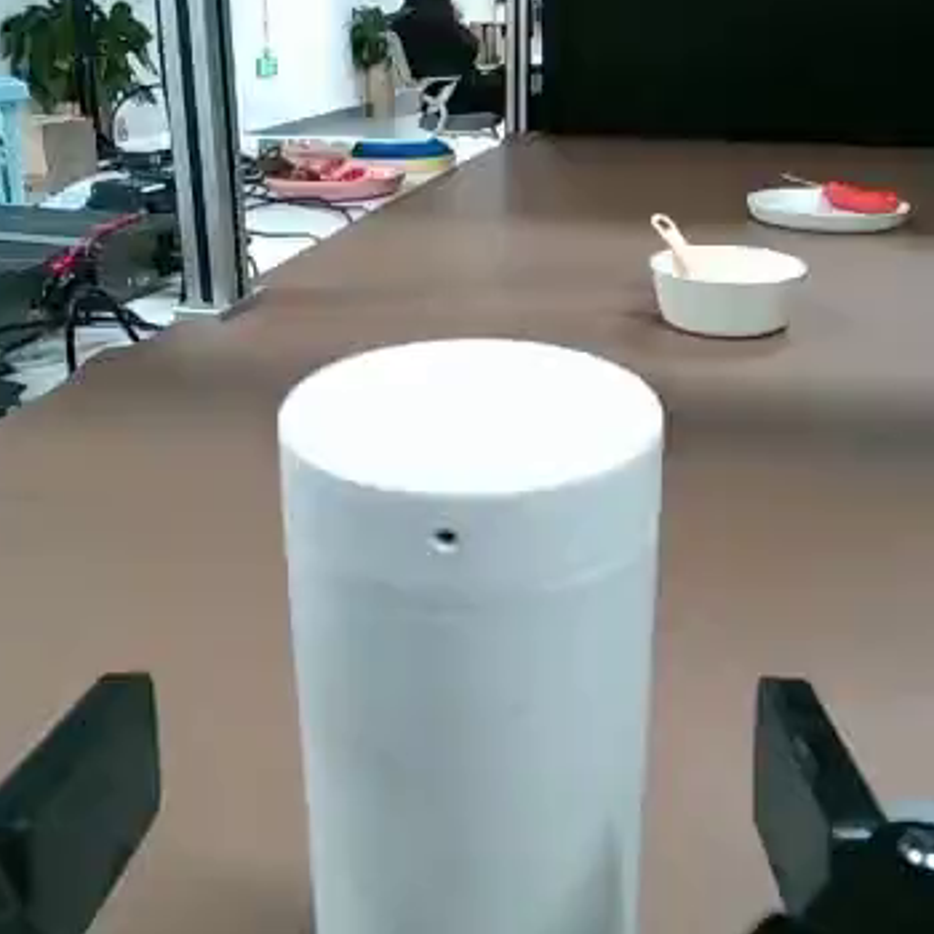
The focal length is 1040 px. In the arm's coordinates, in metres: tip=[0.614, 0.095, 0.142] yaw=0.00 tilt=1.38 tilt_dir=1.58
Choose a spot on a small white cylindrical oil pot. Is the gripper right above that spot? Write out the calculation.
Small white cylindrical oil pot: pixel (473, 665)
Where the gripper would land: (462, 692)
Gap right in the image ≈ 0.003 m
Gap up in the image ≈ -0.011 m (measured in the arm's xy plane; from this camera angle, the point appears above the landing spot)
Image right, in the arm's axes = (cos(yaw), sin(yaw)) = (cos(0.00), sin(0.00)) = (1.000, 0.000)
Image up, in the arm's axes = (-sin(yaw), cos(yaw)) = (0.000, 1.000)
Move = gap right × image right + gap up × image up = 0.003 × (1.000, 0.000) + (-0.011) × (0.000, 1.000) = (0.003, -0.011) m
Target = tip + move = (0.614, 0.095) + (0.003, -0.011) = (0.617, 0.084) m
Distance to move = √(0.003² + (-0.011)²) = 0.011 m
Lined up (within 0.02 m)? 0.011 < 0.02, so yes
